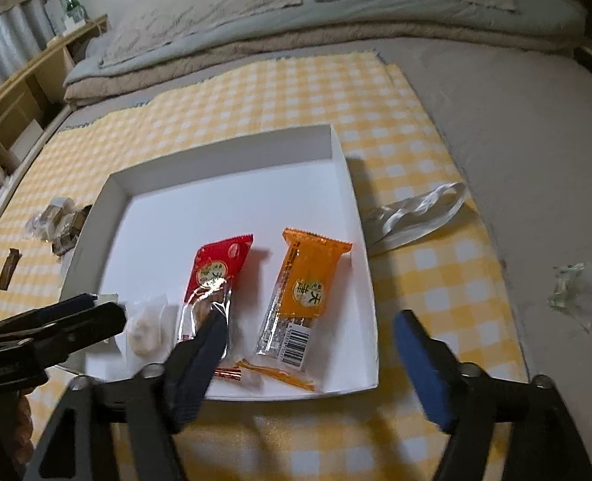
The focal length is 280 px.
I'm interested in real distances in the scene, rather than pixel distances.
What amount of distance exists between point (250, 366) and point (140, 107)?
2.209ft

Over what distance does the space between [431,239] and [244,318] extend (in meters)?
0.181

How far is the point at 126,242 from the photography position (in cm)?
31.0

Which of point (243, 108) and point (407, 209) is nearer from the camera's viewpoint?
point (407, 209)

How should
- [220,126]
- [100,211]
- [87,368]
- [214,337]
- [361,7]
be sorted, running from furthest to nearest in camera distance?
[361,7], [220,126], [100,211], [87,368], [214,337]

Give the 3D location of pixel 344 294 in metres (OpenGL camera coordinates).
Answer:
(0.040, -0.045, -0.228)

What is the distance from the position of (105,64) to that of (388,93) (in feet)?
2.956

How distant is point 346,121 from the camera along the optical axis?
1.192 feet

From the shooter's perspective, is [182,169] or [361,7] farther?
[361,7]

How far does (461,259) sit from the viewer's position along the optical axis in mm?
216

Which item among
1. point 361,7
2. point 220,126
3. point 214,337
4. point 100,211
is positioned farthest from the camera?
point 361,7

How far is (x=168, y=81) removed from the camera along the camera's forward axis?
0.675 m

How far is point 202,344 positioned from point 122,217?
0.333m

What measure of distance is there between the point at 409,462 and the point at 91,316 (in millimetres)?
230

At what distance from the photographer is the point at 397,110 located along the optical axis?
1.182 ft

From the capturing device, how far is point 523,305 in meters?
0.192

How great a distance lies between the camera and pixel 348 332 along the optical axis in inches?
8.28

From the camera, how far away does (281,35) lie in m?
0.608

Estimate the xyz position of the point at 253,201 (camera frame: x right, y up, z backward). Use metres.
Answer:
(-0.048, 0.043, -0.307)

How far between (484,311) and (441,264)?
57 millimetres

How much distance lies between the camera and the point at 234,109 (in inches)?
17.12

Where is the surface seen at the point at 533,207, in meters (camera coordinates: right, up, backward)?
(0.289, 0.041, -0.246)

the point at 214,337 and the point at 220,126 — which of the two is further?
the point at 220,126
